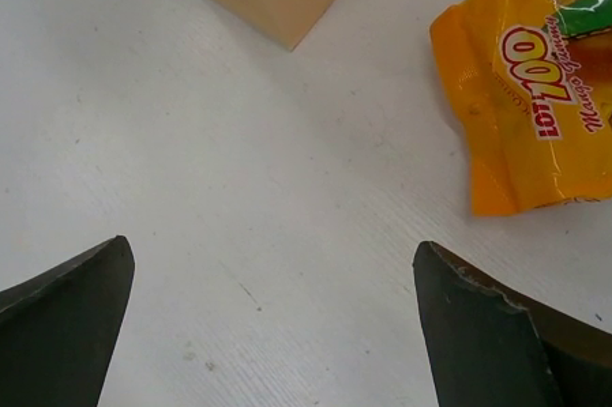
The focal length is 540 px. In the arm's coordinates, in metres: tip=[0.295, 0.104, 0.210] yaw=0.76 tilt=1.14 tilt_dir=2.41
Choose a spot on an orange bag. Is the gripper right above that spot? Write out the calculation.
Orange bag: pixel (584, 64)
Where the gripper would land: (336, 296)
Gap right in the picture ≈ 0.137 m
Gap up in the picture ≈ 0.115 m
Picture right, in the arm's axes = (cos(yaw), sin(yaw)) = (cos(0.76), sin(0.76)) = (0.725, 0.689)
Picture up, in the arm's axes = (-sin(yaw), cos(yaw)) = (-0.689, 0.725)
Move = gap right × picture right + gap up × picture up = 0.137 × (0.725, 0.689) + 0.115 × (-0.689, 0.725) = (0.020, 0.178) m
Target = tip + move = (0.295, 0.104) + (0.020, 0.178) = (0.315, 0.282) m
Distance to move = √(0.020² + 0.178²) = 0.179 m
Lined up (within 0.02 m)? 0.179 ≥ 0.02, so no
